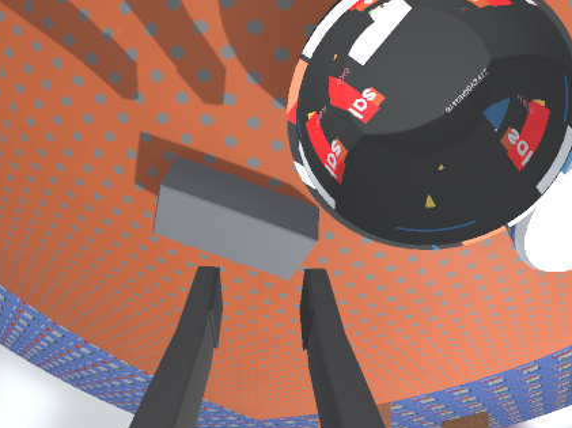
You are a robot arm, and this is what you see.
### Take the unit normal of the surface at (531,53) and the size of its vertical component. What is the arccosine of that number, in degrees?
66 degrees

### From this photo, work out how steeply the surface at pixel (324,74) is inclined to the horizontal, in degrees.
55 degrees

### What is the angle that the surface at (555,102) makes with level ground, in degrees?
79 degrees

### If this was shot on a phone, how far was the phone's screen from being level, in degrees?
42 degrees

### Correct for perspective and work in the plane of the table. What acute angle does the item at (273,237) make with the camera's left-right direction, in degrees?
22 degrees

